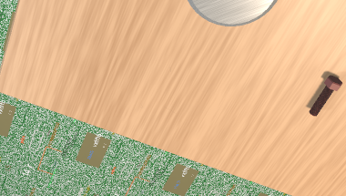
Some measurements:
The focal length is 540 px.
What's the camera depth reading for the bolt located at x=325, y=94 in inches? 22.2
How much is the distance from the spot at x=222, y=115 to the spot at x=203, y=175 in inches? 42.5
Guess how far the spot at x=89, y=21 is from the lens. Give it in inches. 21.4
Give me the range from the camera to the spot at x=203, y=175. Give it in inches. 65.2
Which sits closer to the camera, the spot at x=41, y=132 or the spot at x=224, y=164, in this frame? spot at x=224, y=164
